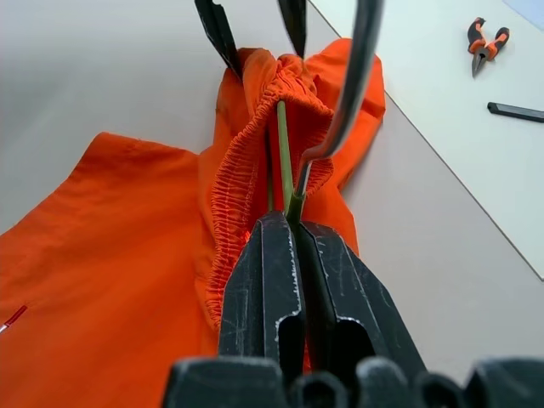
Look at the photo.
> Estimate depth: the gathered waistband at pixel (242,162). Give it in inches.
5.3 in
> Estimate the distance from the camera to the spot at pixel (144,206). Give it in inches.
9.6 in
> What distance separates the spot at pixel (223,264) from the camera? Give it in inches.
5.6 in
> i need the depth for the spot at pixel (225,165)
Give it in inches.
5.4 in
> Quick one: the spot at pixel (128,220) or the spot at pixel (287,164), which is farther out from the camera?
the spot at pixel (128,220)
